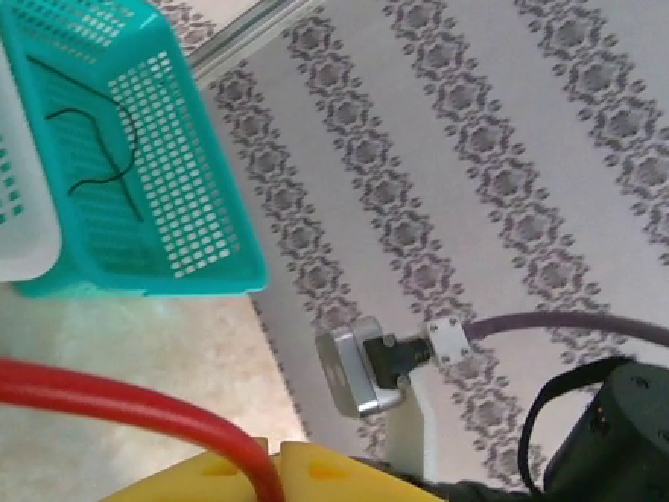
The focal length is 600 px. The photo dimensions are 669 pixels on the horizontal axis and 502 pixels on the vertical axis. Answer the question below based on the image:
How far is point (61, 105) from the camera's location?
593 millimetres

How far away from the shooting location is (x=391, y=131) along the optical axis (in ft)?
2.561

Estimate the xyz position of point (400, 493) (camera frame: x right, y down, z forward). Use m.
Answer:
(0.008, 0.030, 0.075)

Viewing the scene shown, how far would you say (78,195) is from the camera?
0.555 meters

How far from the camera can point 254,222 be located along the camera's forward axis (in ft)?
2.789

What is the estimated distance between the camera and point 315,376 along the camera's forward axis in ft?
2.664

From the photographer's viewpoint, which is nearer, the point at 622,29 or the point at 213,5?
the point at 622,29

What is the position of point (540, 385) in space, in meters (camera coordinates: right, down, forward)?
(0.235, 0.155, 0.714)

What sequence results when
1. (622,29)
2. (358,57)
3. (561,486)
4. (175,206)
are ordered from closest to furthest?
(561,486)
(175,206)
(622,29)
(358,57)

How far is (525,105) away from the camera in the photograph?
0.722 m

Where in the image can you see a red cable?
(22,384)

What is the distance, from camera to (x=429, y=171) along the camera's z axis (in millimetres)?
762

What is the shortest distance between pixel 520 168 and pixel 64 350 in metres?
0.536

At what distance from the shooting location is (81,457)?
0.431 meters

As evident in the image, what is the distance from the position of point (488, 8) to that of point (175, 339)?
532 millimetres

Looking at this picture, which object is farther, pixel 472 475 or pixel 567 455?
pixel 472 475

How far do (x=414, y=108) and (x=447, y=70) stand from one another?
0.195 ft

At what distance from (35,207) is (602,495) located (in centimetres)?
33.8
